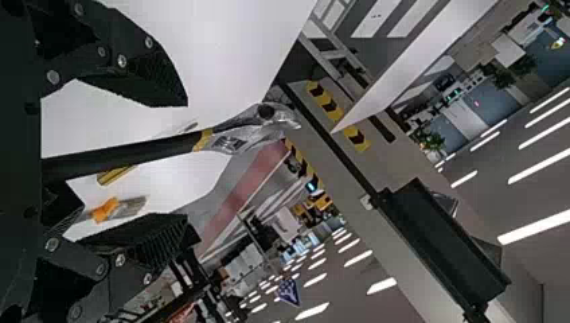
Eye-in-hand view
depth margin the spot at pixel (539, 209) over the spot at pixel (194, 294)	2.30 m
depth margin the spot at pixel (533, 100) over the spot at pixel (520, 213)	6.99 m
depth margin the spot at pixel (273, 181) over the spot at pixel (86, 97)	5.12 m
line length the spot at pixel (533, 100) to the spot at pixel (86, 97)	14.72 m
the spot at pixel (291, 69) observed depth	2.29 m
